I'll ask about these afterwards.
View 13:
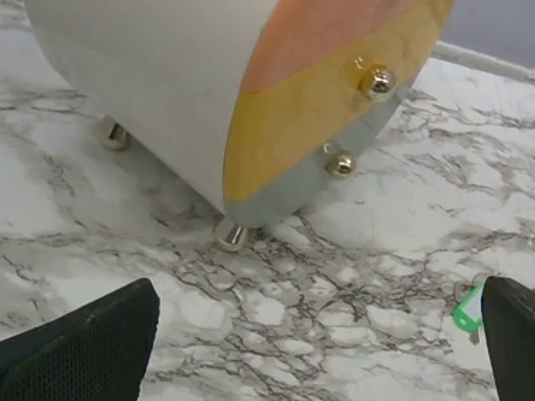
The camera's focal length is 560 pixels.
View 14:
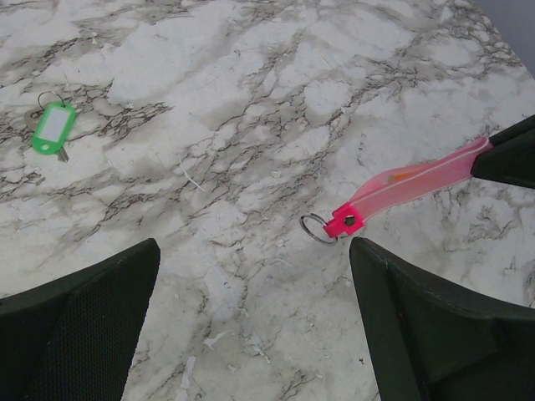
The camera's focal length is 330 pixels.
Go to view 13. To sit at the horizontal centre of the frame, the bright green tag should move left.
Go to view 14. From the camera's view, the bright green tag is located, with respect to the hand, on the left.
